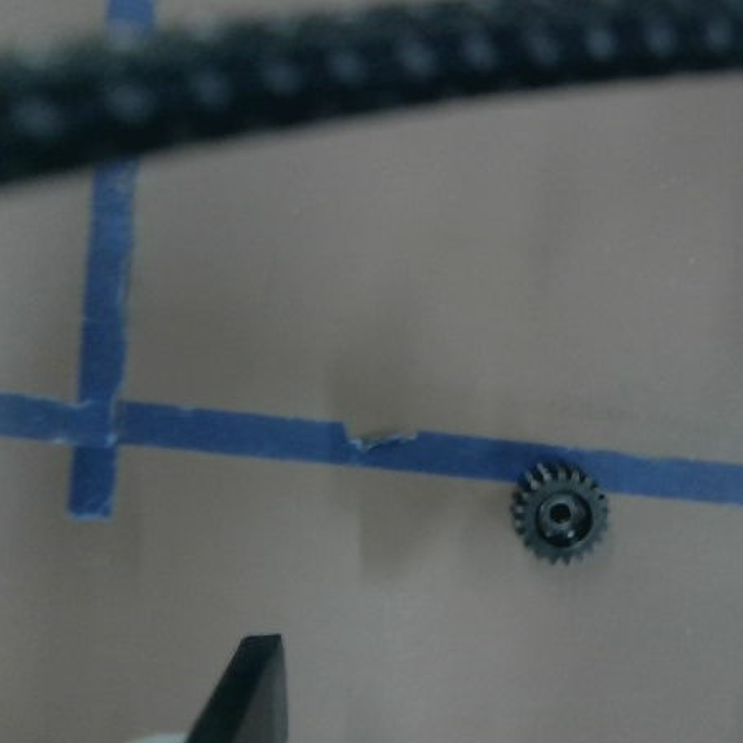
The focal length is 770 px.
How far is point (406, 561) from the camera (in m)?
0.181
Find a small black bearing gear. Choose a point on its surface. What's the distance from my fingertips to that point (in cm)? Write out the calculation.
Where the fingertips would meet: pixel (512, 648), depth ≈ 16.0 cm
Small black bearing gear: pixel (560, 503), depth ≈ 17.6 cm
Ahead = object depth − fingertip depth = 17.6 − 16.0 = 1.6 cm
Right of the fingertips ≈ 1.2 cm
Down from the fingertips ≈ -2.8 cm
Straight-line distance = √(ahead² + right² + down²) = √(1.6² + 1.2² + (-2.8)²) = 3.4 cm
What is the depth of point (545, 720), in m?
0.189
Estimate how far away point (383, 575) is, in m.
0.181
